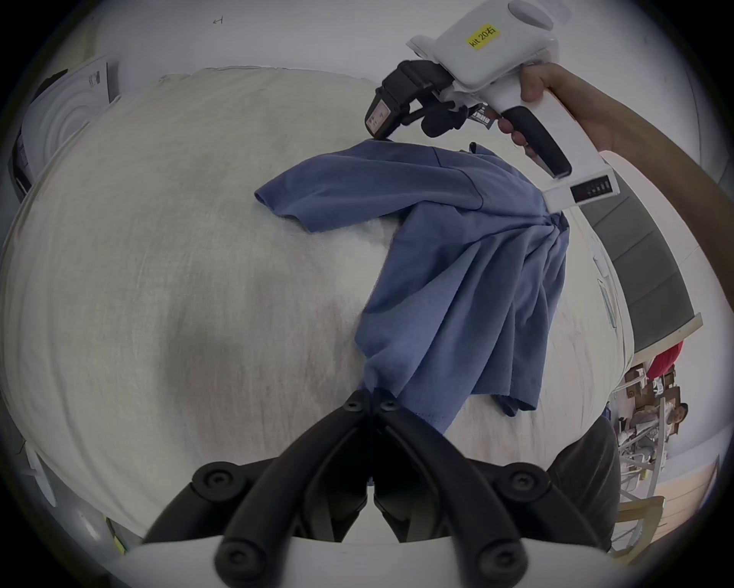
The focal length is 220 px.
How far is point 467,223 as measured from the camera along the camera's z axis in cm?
18.4

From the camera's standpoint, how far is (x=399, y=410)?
0.082 metres

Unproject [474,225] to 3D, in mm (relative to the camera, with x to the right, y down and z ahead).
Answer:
(101, -65, 183)

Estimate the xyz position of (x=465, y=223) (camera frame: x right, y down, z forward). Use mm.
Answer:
(92, -66, 184)

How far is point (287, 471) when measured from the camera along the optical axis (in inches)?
1.79

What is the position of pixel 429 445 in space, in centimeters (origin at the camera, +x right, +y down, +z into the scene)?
(2.0, 5.0, 5.9)

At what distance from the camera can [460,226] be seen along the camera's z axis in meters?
0.184

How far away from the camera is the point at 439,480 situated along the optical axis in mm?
43

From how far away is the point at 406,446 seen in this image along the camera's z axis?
0.204 feet

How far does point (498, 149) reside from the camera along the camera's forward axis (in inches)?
20.26

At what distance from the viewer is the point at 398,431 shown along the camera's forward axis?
0.228ft

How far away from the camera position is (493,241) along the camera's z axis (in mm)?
185
